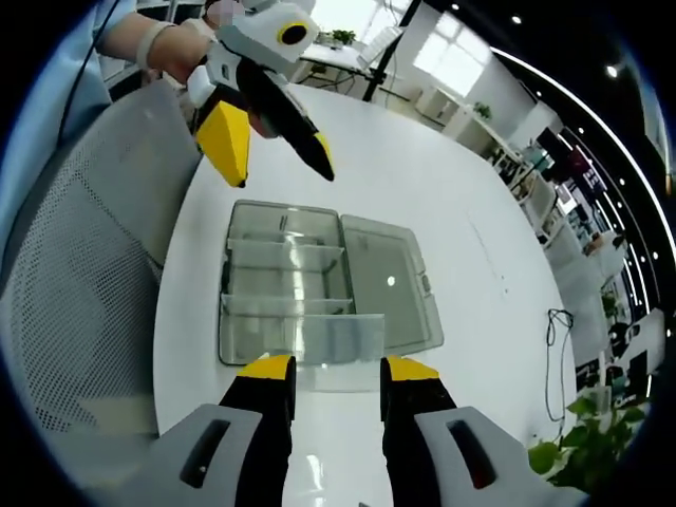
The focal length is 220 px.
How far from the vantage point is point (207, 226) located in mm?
233

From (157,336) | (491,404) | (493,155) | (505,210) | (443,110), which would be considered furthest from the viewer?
(443,110)

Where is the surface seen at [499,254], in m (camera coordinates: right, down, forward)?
(0.393, -0.011, 0.447)

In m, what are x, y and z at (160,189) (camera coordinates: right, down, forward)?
(-0.234, -0.090, 0.213)

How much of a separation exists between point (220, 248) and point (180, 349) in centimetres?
11.9

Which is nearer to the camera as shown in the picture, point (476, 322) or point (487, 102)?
point (476, 322)

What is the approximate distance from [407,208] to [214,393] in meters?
0.390

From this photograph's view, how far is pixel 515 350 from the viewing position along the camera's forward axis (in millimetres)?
313

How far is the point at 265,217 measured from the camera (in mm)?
237

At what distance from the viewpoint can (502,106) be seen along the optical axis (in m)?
3.007

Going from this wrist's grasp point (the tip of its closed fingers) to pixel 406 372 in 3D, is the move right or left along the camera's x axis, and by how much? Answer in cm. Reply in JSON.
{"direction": "right", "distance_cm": 2.7}

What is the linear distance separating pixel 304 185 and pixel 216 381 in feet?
0.923

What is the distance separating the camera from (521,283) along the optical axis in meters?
0.434

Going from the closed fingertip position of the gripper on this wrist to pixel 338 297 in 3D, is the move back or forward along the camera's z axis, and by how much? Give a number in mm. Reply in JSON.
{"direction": "forward", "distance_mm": 100}

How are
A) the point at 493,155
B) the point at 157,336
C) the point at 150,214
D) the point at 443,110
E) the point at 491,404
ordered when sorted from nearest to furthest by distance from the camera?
the point at 157,336
the point at 150,214
the point at 491,404
the point at 493,155
the point at 443,110

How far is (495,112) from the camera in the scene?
10.465 feet

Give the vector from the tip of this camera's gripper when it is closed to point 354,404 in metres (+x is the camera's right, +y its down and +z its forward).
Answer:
(0.012, 0.086, 0.067)

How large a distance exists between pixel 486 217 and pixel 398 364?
594 mm

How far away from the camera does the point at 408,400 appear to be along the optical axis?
0.223 feet

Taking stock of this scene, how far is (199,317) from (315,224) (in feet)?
0.536

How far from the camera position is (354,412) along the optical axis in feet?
0.614

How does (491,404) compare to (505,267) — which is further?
(505,267)

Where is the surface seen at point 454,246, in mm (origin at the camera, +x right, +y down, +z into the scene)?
(218, -22, 380)

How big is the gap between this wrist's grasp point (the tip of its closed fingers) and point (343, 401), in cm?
10.5

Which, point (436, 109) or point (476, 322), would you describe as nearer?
point (476, 322)

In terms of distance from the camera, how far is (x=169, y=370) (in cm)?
14.5

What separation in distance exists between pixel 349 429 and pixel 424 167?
0.562m
